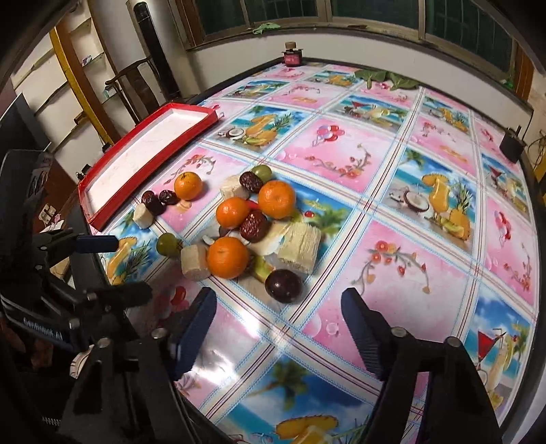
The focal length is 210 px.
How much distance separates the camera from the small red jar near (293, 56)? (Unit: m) Approximately 0.48 metres.
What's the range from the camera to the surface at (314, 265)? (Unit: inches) Approximately 7 inches.
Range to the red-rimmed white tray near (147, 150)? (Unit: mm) Approximately 350 millimetres.
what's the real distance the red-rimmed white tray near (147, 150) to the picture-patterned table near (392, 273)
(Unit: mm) Approximately 466 millimetres.
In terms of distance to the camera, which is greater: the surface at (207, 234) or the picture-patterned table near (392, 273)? The surface at (207, 234).
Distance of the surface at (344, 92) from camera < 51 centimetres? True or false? True.
